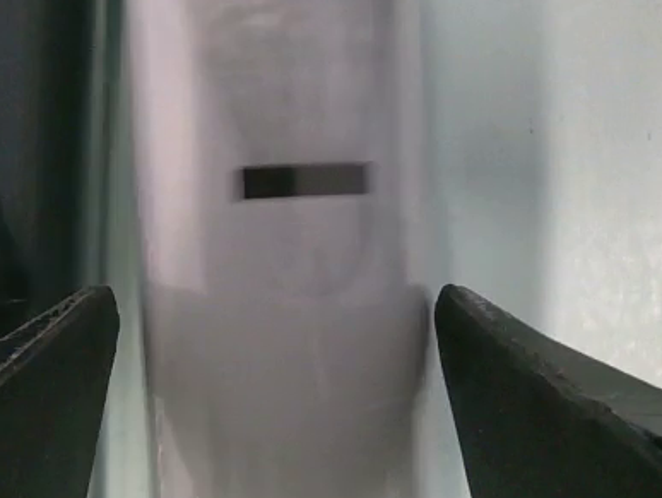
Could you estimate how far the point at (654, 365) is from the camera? about 170mm
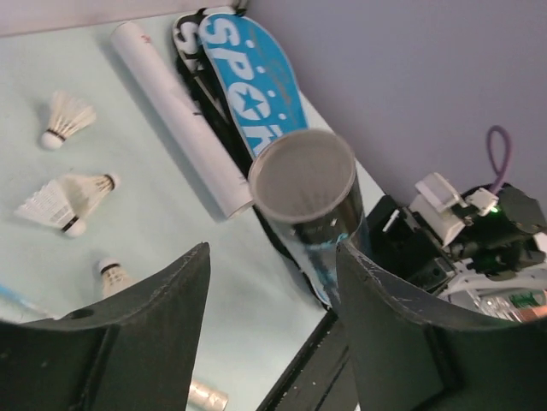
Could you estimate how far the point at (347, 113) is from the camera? about 894mm
